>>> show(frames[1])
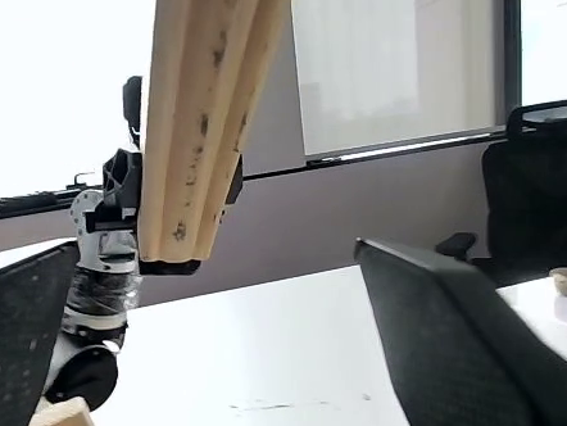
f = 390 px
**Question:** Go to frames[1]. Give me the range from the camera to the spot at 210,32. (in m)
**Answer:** about 0.107 metres

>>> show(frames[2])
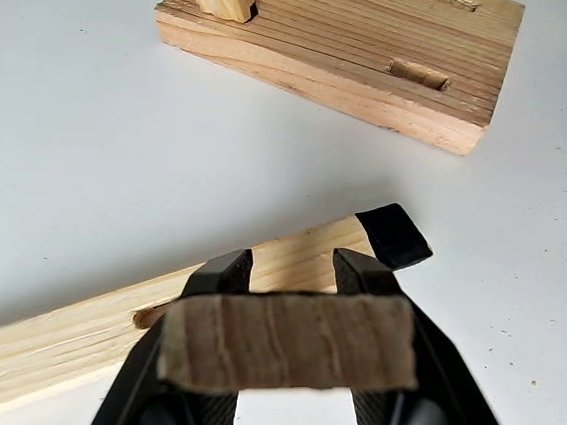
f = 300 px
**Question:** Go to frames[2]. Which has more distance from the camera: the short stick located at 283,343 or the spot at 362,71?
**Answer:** the spot at 362,71

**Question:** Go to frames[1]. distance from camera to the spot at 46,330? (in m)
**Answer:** about 0.078 metres

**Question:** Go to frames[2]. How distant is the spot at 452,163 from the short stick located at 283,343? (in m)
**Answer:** about 0.185 metres

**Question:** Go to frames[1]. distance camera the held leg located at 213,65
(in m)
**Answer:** about 0.114 metres

